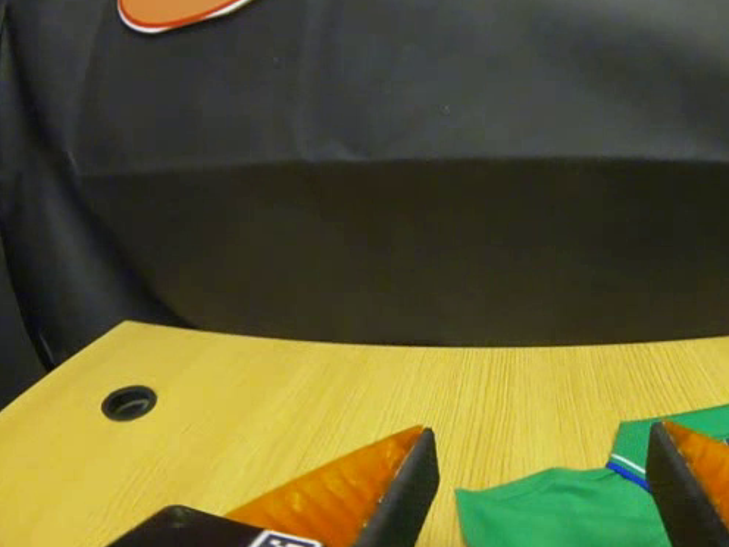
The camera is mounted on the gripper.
How far into the scene is the spot at pixel x=554, y=236, counting from the camera? Roughly is fine. Say it as you would aloud.
Two hundred ninety-eight millimetres

So how far is the spot at pixel x=547, y=190 from the spot at pixel x=660, y=203? Roughly is fine. Say it as you would aloud.
Seventy-nine millimetres

What distance is there between the spot at pixel x=554, y=236 and the spot at pixel x=616, y=497? Roughly is fine. Say it as you would aloud.
One hundred ninety-seven millimetres

Farther one, the spot at pixel x=660, y=203 or the spot at pixel x=256, y=384?
The spot at pixel x=256, y=384

